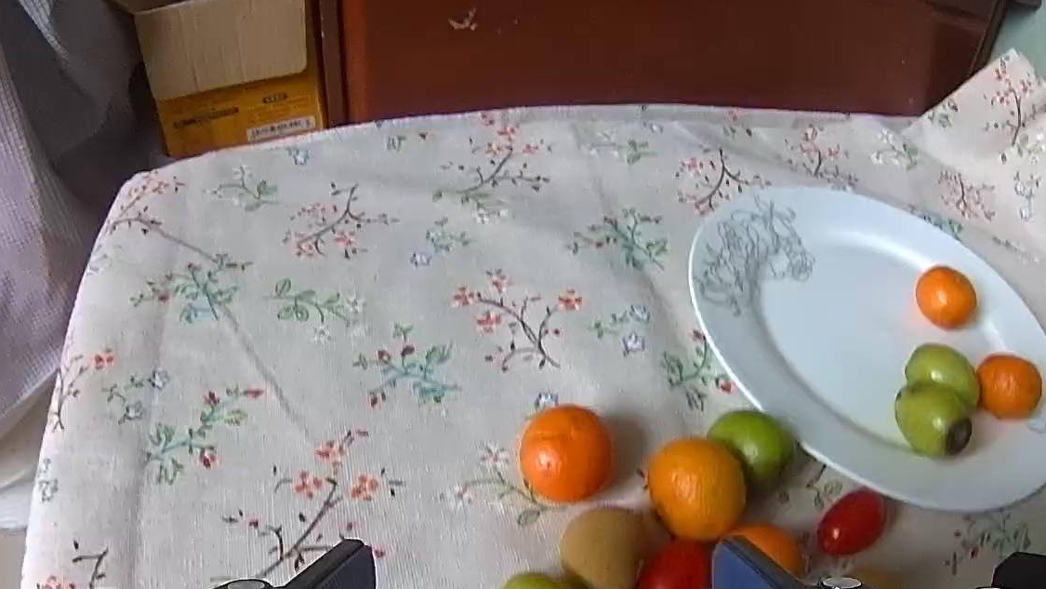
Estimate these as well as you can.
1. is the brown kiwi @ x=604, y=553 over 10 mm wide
Yep.
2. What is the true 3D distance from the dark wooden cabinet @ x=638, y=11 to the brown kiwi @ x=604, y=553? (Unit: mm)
Approximately 297 mm.
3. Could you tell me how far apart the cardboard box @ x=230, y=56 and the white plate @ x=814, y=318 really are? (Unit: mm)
Approximately 417 mm.
